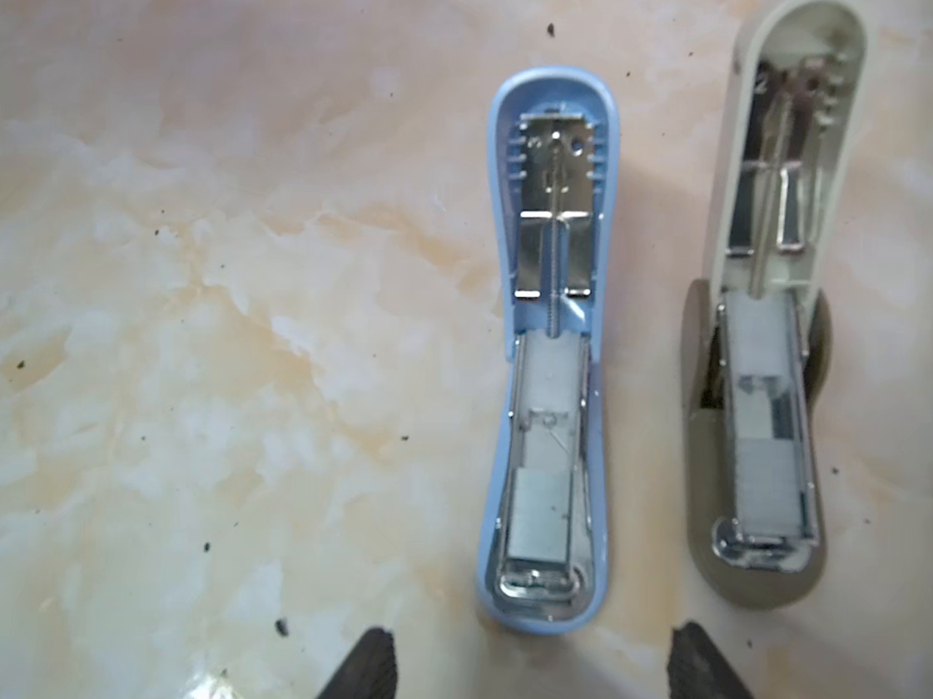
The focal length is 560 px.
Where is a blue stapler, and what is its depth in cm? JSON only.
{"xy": [551, 122], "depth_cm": 11.5}
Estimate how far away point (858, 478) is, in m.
0.127
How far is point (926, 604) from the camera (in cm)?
11.6
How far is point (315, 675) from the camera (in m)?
0.120
